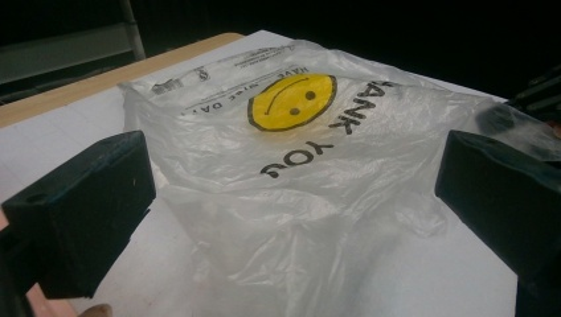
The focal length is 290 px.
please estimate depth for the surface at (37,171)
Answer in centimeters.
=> Measured from the camera, the surface at (37,171) is 27.5 cm away.
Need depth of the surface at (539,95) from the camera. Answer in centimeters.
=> From the viewpoint of this photo, the surface at (539,95) is 30.6 cm away.
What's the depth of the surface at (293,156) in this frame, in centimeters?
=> The surface at (293,156) sits 30.5 cm from the camera.
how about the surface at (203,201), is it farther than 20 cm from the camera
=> Yes
